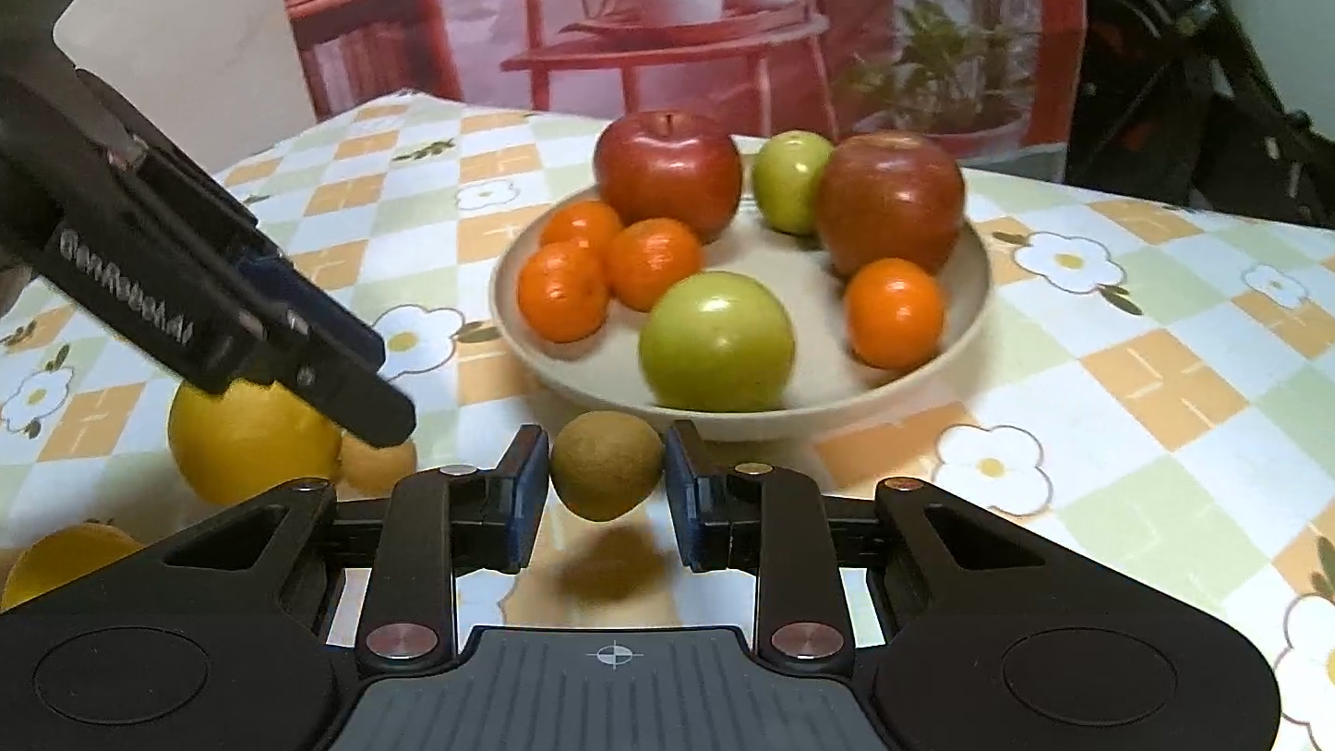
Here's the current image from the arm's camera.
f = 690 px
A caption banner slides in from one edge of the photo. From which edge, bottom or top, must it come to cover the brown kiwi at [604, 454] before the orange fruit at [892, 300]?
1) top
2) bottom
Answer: 2
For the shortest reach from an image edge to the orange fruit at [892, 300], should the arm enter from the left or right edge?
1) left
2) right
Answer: 2
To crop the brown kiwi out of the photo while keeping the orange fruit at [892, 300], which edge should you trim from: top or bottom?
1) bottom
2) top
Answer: 1
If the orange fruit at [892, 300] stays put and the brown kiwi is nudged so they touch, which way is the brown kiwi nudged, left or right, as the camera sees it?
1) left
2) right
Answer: 2
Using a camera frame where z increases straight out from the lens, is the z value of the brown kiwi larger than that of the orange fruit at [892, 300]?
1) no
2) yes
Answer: 1
